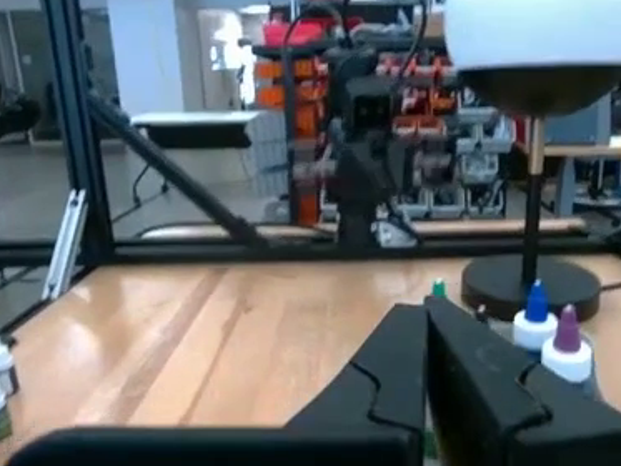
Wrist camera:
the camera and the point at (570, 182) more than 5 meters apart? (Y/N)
N.
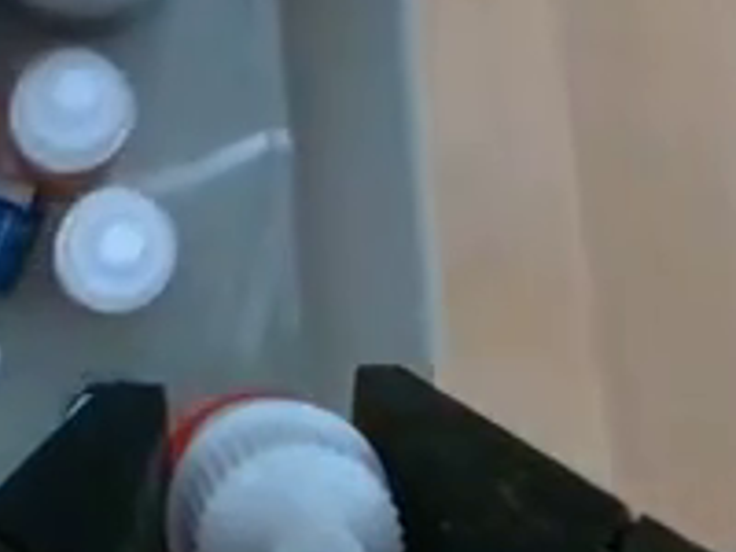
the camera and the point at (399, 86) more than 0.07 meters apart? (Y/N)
Y.
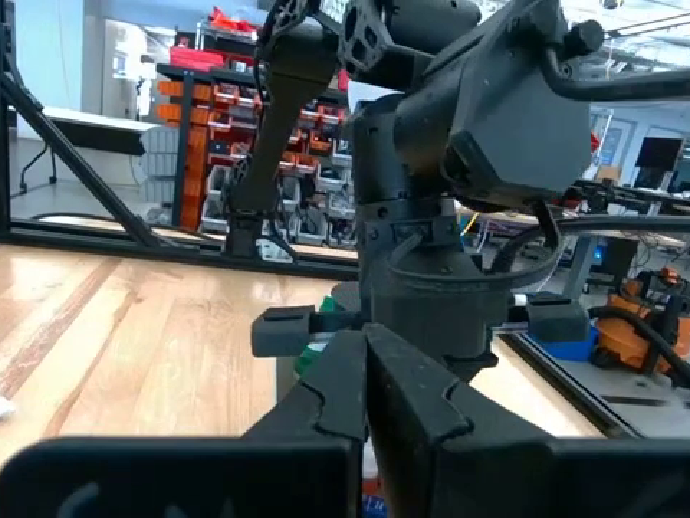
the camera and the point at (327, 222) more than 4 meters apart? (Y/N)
N.
